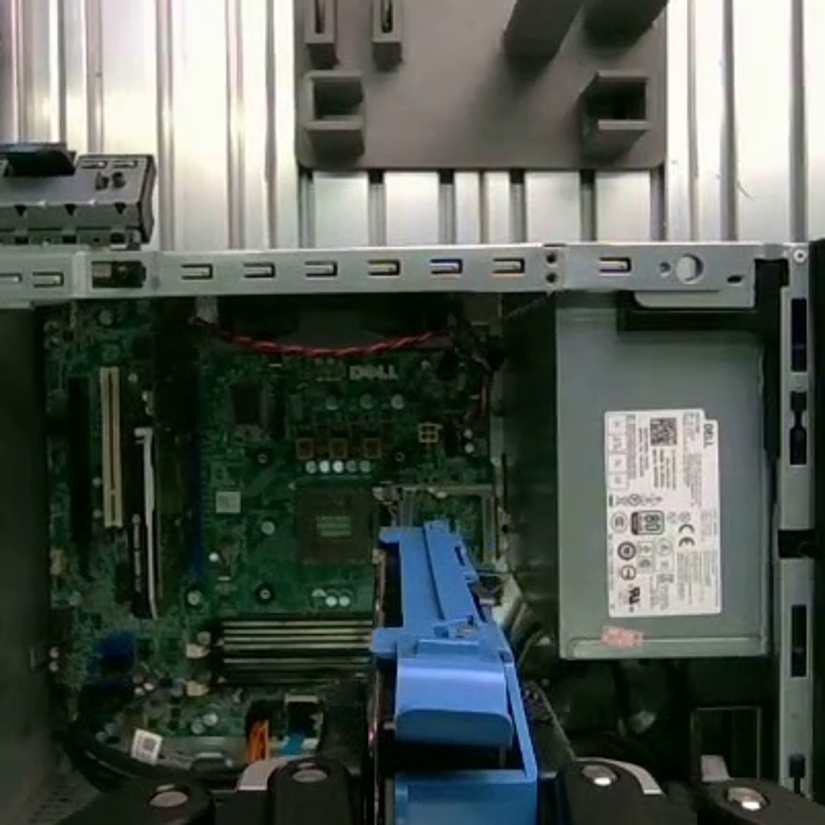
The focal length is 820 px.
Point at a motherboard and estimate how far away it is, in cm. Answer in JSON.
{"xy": [231, 470], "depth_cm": 44.7}
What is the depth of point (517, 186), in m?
0.46
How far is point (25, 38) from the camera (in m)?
0.45
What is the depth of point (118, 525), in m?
0.43
